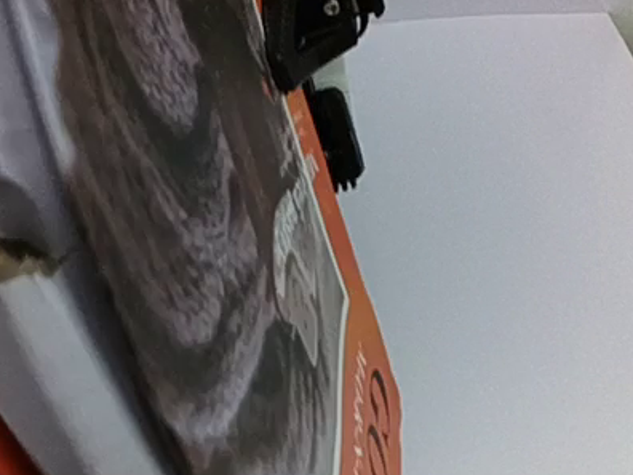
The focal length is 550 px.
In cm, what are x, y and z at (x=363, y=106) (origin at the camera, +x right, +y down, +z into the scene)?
(6.8, -19.0, 78.2)

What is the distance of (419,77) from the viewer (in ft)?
2.622

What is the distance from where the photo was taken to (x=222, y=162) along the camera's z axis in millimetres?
111

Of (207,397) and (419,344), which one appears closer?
(207,397)

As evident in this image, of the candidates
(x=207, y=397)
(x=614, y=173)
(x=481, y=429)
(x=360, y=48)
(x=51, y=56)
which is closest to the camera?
(x=51, y=56)

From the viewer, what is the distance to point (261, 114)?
0.148m

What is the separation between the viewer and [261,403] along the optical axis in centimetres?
10.0

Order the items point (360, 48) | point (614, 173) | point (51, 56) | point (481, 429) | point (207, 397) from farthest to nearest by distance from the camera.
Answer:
point (360, 48)
point (614, 173)
point (481, 429)
point (207, 397)
point (51, 56)

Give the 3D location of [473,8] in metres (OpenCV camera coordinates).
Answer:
(0.264, -0.383, 0.846)

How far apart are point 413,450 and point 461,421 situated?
6.3cm

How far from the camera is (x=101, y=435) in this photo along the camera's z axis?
0.198 feet

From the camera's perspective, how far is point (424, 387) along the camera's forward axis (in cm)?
60.4

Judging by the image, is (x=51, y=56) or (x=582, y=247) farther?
(x=582, y=247)

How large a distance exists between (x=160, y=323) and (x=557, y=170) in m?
0.738

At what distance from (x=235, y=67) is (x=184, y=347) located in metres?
0.082

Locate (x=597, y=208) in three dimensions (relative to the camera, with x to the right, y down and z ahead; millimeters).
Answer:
(380, -40, 681)

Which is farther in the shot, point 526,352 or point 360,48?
point 360,48

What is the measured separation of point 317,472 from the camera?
0.123 m

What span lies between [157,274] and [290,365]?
5.6 centimetres

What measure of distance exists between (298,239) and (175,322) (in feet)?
0.273

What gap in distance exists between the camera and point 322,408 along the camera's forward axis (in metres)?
0.140

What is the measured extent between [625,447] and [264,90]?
610mm

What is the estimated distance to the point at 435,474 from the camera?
1.839 ft
